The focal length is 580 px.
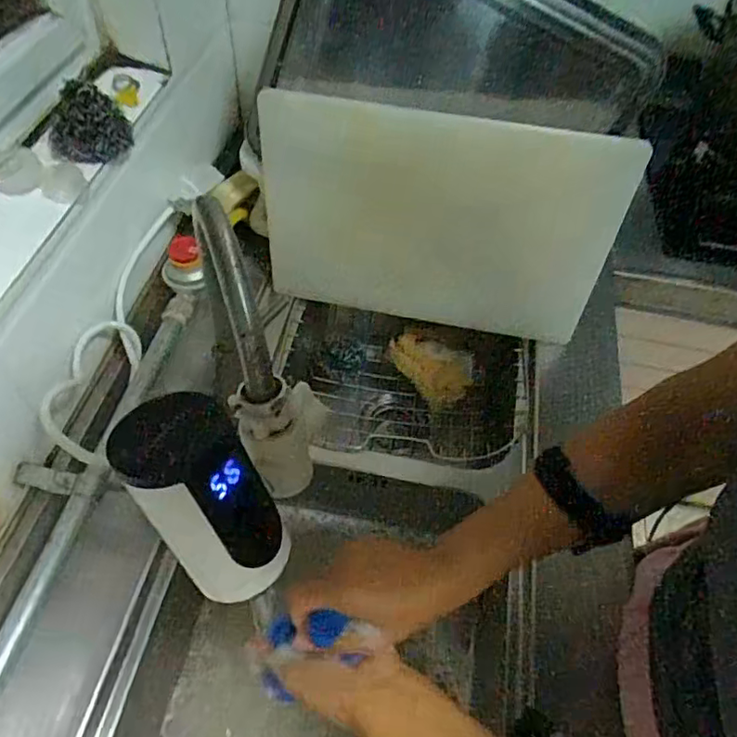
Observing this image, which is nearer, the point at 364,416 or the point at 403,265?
the point at 403,265

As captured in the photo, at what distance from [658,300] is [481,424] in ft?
1.07

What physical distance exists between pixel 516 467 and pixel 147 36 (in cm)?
64.8

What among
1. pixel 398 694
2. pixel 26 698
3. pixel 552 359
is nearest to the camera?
pixel 398 694

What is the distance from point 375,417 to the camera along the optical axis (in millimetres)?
824

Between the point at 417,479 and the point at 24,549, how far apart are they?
38.8 cm

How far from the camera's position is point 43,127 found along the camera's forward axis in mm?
516

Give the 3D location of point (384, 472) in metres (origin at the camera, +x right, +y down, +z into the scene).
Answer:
(0.018, 0.118, 0.655)

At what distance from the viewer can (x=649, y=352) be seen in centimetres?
94.0

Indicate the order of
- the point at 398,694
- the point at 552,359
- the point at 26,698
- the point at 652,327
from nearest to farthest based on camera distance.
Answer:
the point at 398,694 < the point at 26,698 < the point at 552,359 < the point at 652,327

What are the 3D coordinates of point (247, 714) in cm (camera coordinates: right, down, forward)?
(-12.9, 36.9, 61.9)

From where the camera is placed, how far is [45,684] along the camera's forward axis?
0.51 m

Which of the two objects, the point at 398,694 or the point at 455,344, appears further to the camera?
the point at 455,344

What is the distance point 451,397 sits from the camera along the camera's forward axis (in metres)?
0.80

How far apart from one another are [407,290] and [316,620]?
0.43m

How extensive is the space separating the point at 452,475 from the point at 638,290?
16.33 inches

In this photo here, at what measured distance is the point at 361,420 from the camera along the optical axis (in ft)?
2.69

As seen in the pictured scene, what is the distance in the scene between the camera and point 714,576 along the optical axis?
381 millimetres

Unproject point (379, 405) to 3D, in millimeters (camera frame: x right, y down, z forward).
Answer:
(15, 52, 829)

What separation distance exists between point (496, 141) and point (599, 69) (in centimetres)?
12.8

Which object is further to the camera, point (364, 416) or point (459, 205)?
point (364, 416)

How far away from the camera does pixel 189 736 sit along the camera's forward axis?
60.0cm

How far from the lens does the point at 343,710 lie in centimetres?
39.8
